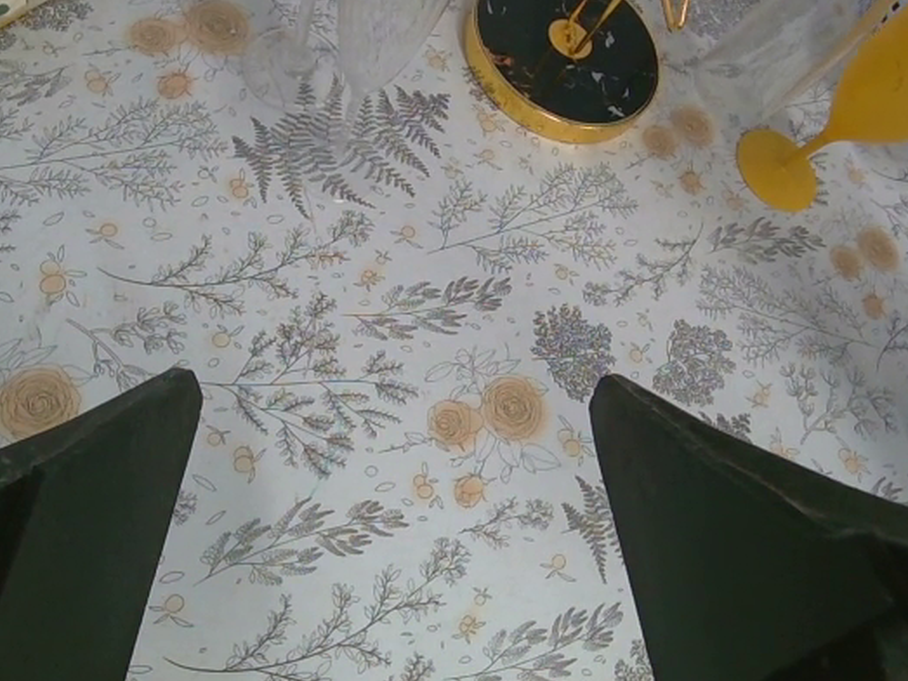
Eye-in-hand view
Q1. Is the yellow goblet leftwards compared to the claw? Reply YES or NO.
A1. NO

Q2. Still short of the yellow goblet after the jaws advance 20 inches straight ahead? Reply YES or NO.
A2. NO

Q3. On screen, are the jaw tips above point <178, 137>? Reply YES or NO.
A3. NO.

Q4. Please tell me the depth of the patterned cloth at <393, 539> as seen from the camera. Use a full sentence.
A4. Relative to the camera, the patterned cloth at <393, 539> sits at a depth of 14.3 inches.

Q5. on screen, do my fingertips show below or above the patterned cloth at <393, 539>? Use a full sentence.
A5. In the image, the fingertips are above the patterned cloth at <393, 539>.

